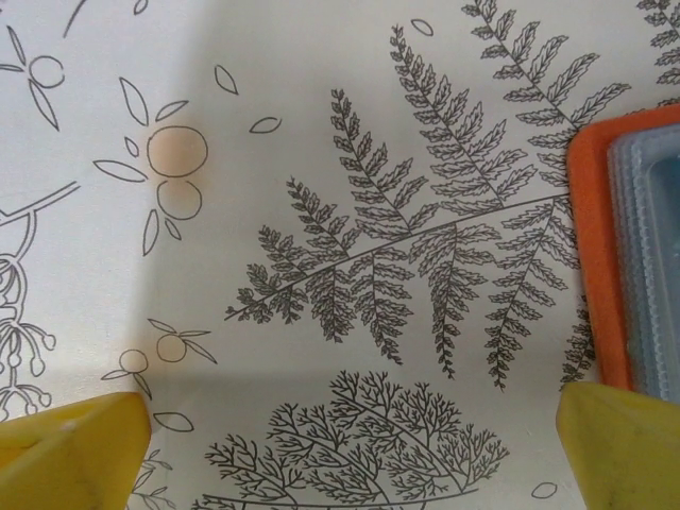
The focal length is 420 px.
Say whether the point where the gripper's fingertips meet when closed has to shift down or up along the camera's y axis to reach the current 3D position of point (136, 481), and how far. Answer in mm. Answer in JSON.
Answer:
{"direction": "down", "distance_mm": 19}

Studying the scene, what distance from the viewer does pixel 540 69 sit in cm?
8.9

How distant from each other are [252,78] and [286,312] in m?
0.051

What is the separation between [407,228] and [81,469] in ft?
0.254

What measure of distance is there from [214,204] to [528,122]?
0.233ft

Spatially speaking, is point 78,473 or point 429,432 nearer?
point 78,473

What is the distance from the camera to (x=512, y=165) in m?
0.091

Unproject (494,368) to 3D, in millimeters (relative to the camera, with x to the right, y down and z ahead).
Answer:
(36, 26, 97)

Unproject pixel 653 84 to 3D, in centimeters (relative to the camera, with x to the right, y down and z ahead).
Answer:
(6.9, -3.8, 9.1)

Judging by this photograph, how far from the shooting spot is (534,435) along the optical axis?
0.100 m

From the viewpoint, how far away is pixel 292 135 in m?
0.089

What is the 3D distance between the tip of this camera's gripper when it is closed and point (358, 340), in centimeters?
1.5

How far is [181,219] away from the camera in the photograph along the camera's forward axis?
90 millimetres

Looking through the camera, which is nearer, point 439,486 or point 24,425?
point 24,425

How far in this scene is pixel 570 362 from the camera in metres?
0.098

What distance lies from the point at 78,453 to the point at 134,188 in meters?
0.052

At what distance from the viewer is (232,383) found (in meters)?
0.095

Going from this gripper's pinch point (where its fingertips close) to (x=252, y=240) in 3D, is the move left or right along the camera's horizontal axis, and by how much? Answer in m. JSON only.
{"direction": "left", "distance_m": 0.022}

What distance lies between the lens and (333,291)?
9.3cm

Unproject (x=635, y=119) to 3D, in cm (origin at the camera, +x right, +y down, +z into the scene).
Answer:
(6.2, -2.9, 8.7)

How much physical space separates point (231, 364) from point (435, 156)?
0.065 m

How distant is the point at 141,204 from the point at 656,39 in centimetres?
11.7

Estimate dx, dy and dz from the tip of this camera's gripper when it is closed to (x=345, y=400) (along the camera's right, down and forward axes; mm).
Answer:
(-1, -1, 3)

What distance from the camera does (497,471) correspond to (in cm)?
10.1
